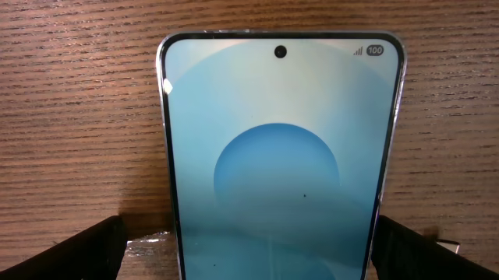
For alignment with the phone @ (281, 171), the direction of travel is right.
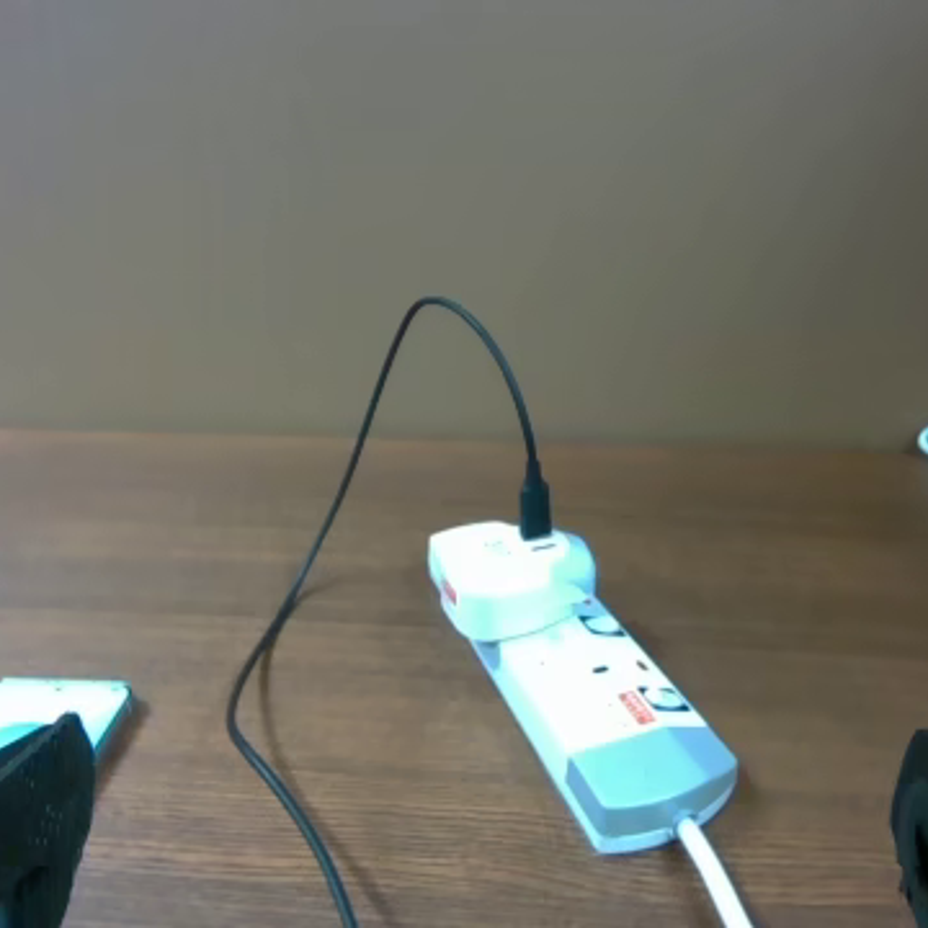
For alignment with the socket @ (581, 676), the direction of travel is right.
